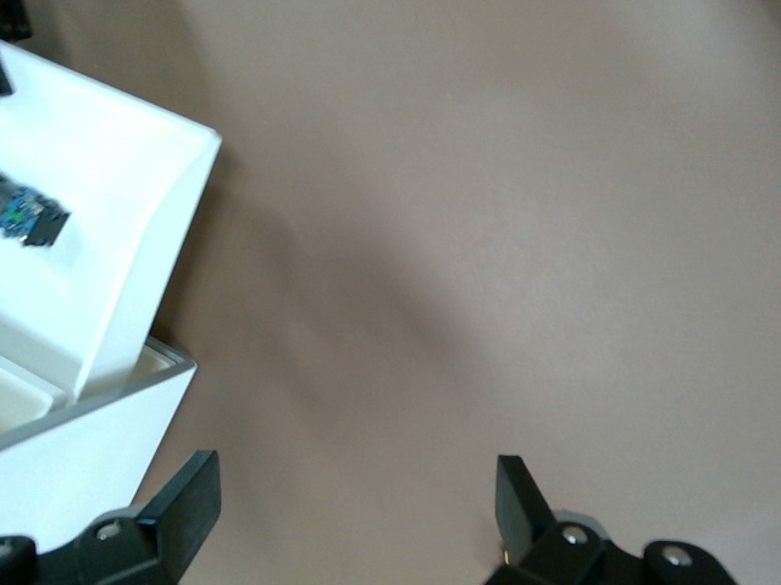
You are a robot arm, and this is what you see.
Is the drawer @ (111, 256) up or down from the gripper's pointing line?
Up.

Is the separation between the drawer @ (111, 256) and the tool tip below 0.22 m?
No.

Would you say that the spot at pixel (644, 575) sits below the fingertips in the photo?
Yes.

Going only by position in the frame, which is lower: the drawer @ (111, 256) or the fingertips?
The fingertips.

